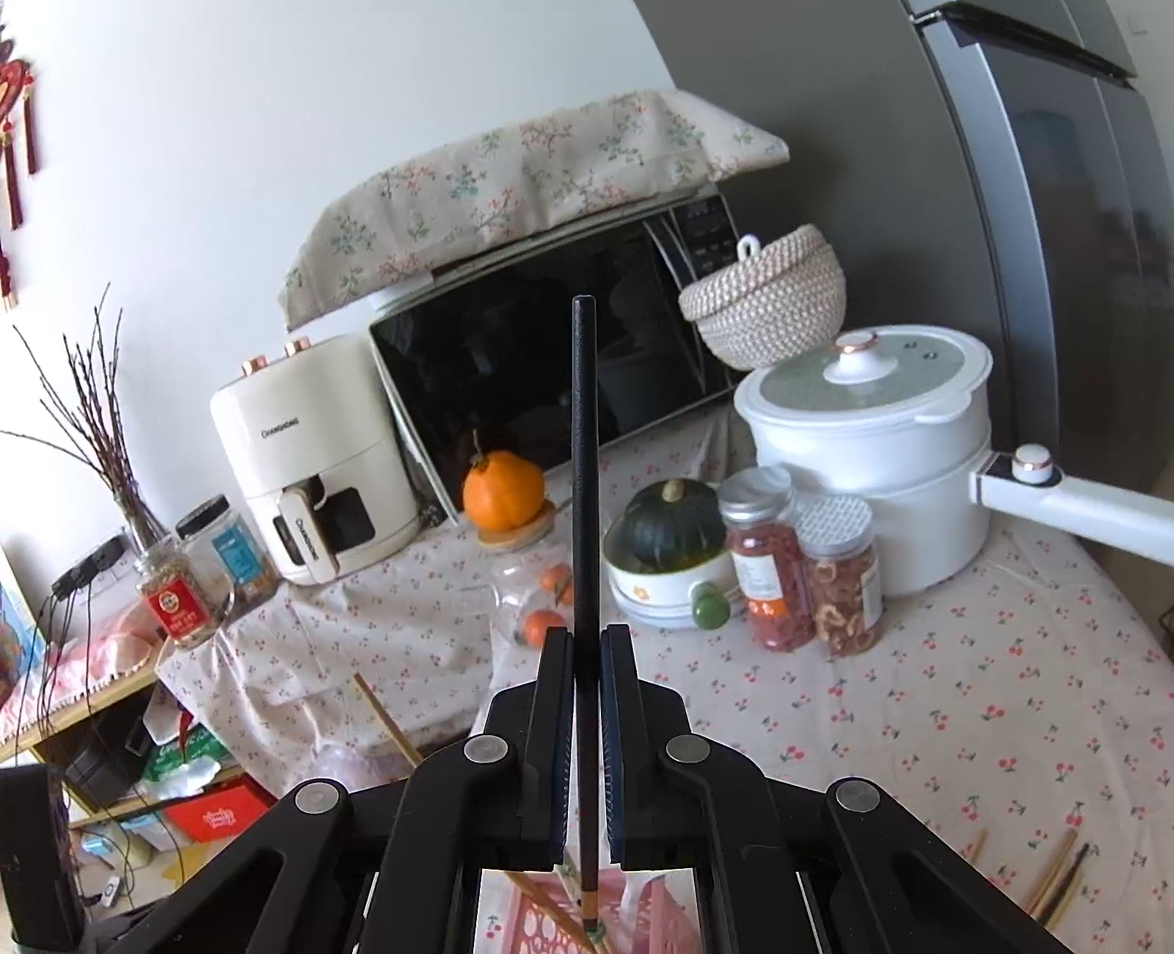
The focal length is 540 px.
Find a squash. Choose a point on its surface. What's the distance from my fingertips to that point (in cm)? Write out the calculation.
Where the fingertips would meet: at (593, 643), depth ≈ 12.9 cm
Squash: at (503, 492), depth ≈ 49.6 cm
Ahead = object depth − fingertip depth = 49.6 − 12.9 = 36.7 cm
Right of the fingertips ≈ -8.0 cm
Down from the fingertips ≈ -3.8 cm
Total distance = √(ahead² + right² + down²) = √(36.7² + (-8.0)² + (-3.8)²) = 37.8 cm
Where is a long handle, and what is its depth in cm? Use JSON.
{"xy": [585, 398], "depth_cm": 11.4}
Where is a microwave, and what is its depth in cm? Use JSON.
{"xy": [475, 349], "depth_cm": 57.4}
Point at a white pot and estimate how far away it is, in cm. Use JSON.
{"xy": [882, 415], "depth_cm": 33.3}
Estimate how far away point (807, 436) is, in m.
0.377
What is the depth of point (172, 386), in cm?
72.8
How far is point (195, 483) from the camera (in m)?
0.786
